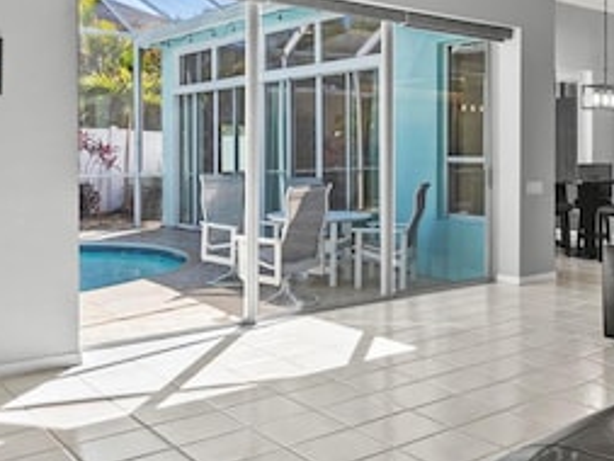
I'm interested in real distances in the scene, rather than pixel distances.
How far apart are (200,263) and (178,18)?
1792 mm

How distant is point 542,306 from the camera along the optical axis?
5.84 meters

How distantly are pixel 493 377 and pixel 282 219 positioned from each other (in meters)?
2.28

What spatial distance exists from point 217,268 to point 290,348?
1.44m

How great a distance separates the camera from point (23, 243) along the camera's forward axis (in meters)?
4.60

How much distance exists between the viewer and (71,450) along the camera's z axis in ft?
11.2

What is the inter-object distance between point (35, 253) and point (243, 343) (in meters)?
1.27

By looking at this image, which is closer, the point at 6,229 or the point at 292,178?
the point at 6,229

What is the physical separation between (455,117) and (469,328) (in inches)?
93.2

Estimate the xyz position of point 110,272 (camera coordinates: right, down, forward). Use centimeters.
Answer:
(-141, 32, 641)

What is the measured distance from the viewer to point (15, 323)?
4614 mm

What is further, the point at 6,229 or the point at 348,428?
the point at 6,229

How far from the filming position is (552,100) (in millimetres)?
6958

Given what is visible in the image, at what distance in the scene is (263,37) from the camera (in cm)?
562

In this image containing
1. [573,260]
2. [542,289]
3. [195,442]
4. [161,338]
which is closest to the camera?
[195,442]

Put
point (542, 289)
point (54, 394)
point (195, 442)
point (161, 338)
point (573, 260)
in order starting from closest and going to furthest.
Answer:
point (195, 442) < point (54, 394) < point (161, 338) < point (542, 289) < point (573, 260)

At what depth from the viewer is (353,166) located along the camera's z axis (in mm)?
6307

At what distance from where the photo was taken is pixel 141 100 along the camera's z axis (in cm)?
580

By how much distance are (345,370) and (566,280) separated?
11.4 ft

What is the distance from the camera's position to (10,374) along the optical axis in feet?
15.0

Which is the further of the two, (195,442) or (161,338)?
(161,338)

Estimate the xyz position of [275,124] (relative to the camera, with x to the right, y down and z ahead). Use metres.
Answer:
(-0.19, -0.76, 5.83)

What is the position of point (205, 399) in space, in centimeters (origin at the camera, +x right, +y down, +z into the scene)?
(-46, 81, 399)
